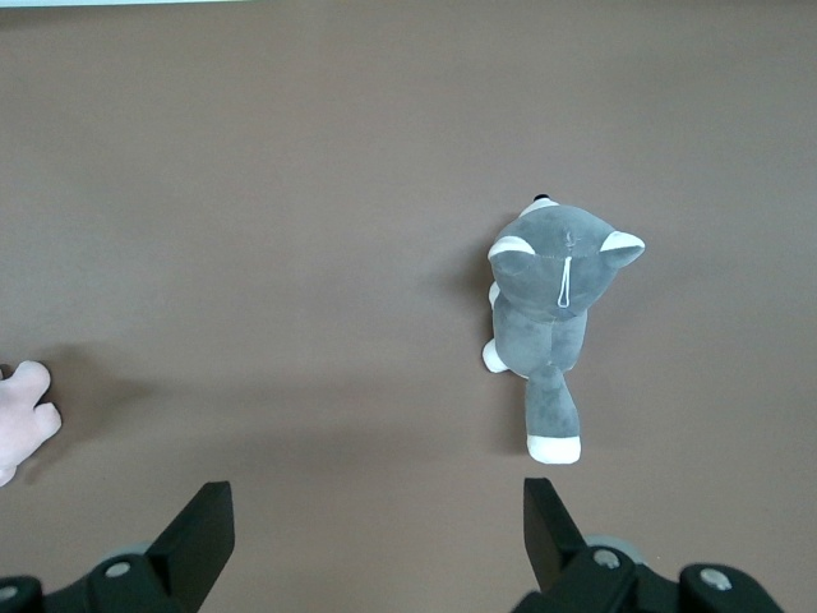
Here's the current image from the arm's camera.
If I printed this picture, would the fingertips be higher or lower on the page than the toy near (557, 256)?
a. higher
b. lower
b. lower

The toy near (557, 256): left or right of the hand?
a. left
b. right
b. right

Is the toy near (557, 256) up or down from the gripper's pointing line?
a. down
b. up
b. up

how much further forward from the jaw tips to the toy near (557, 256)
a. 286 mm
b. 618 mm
a. 286 mm

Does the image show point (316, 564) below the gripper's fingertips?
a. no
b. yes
b. yes

